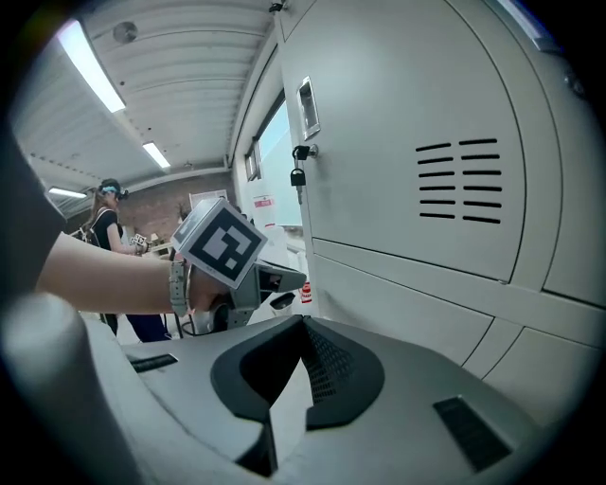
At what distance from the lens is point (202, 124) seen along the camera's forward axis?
1.794 m

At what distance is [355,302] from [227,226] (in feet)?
0.652

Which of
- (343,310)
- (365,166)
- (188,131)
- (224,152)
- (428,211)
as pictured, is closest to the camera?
(428,211)

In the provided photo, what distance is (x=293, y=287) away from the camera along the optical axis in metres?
0.202

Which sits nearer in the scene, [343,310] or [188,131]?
[343,310]

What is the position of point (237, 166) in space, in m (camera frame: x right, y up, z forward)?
(-1.608, 1.865, 3.107)

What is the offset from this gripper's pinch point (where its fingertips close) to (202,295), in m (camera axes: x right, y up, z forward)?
(-0.100, -0.004, 0.023)

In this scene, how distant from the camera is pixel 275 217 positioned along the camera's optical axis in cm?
140.7

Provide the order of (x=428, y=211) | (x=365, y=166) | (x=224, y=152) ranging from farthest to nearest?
(x=224, y=152)
(x=365, y=166)
(x=428, y=211)

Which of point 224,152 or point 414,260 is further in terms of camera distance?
point 224,152

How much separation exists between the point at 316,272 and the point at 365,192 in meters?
0.177

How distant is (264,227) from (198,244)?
4.315 ft

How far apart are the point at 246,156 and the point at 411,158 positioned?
4.001 metres

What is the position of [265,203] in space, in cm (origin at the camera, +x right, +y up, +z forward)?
(-35.0, 36.7, 130.7)

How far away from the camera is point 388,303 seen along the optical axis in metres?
0.149

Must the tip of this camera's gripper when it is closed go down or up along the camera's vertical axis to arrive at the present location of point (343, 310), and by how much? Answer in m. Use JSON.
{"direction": "down", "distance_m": 0.066}

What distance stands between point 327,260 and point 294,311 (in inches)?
31.86

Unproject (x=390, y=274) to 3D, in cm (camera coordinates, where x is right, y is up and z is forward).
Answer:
(9.6, -3.5, 14.0)

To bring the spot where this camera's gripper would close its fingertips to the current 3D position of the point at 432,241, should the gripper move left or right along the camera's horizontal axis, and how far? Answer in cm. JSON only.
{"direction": "right", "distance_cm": 11.7}

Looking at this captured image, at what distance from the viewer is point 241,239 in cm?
13.2

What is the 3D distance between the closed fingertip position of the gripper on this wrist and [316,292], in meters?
0.196

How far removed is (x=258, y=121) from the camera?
6.248 ft

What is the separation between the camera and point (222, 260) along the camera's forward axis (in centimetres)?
12.0

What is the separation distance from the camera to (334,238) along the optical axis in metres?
0.207

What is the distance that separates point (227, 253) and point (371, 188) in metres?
0.157

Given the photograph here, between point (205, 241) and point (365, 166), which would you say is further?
point (365, 166)

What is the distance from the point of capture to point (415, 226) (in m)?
0.108
